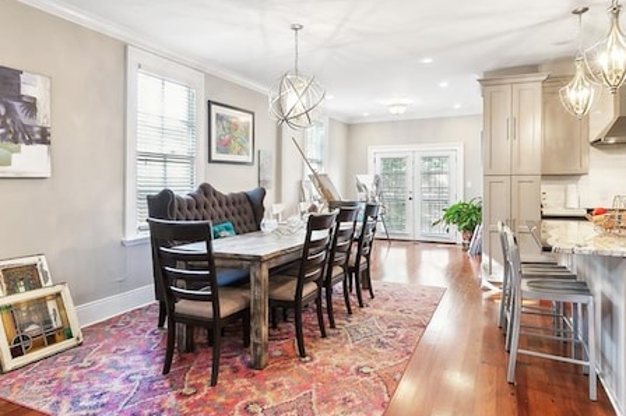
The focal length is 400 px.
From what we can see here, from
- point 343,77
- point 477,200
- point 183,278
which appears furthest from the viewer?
point 477,200

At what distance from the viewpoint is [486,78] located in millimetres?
4782

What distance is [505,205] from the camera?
4.77m

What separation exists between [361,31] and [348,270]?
2307 millimetres

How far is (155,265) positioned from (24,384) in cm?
100

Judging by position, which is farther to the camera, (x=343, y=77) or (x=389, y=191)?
(x=389, y=191)

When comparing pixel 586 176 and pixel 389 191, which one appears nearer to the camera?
pixel 586 176

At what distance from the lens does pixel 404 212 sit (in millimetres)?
8610

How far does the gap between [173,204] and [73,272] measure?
0.98m

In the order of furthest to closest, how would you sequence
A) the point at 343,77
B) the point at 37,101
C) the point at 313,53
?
the point at 343,77 > the point at 313,53 > the point at 37,101

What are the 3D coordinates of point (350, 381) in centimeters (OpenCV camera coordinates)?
(23, 107, 251)

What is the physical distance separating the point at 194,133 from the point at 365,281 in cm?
259

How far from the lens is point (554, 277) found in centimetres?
269

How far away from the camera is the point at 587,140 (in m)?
4.54

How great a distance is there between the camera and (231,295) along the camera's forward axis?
2710 mm

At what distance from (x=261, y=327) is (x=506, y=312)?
2060mm

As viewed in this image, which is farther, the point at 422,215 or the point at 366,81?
the point at 422,215

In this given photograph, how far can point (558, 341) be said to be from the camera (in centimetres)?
314

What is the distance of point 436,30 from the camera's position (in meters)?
3.67

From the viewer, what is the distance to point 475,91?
617cm

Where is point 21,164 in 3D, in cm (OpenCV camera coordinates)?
(-216, -33, 293)

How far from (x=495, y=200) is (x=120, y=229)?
418cm

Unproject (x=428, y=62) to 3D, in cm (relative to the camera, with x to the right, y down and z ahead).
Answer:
(139, -177, 469)
